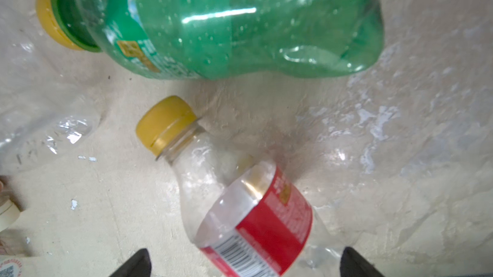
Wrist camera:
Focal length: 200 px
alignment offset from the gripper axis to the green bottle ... 0 in left, then 4 in up
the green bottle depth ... 3 in
